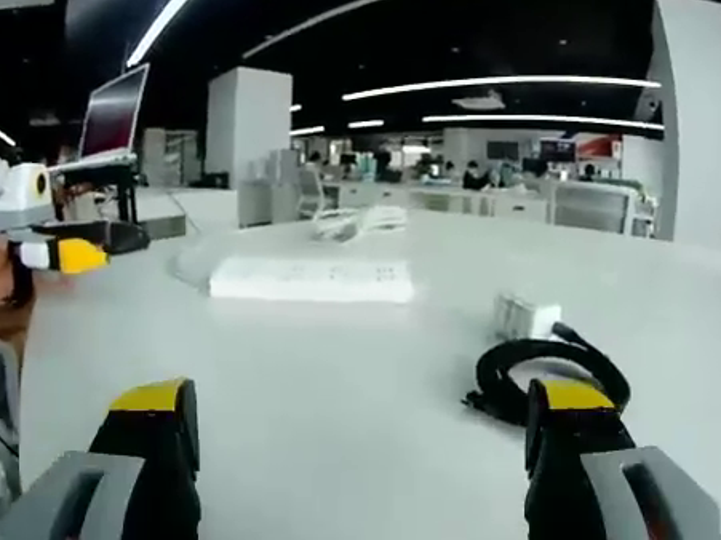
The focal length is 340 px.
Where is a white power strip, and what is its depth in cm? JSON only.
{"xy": [334, 280], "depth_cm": 32.5}
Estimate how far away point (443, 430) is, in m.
0.156
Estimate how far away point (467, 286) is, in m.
0.385
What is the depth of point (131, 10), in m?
2.375
